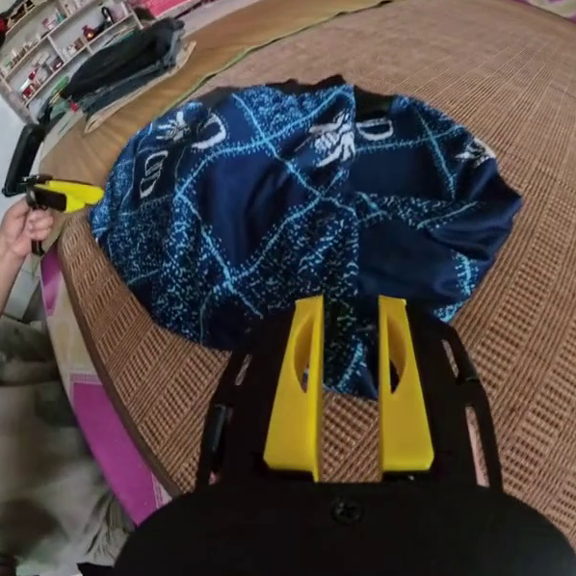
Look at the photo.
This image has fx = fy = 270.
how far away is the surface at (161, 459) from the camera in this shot about 204mm
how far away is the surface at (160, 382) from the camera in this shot about 236mm
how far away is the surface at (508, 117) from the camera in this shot about 225mm
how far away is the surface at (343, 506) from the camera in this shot about 44mm
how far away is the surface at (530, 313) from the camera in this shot about 146mm
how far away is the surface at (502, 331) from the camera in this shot about 151mm
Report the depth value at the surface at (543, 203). about 172mm
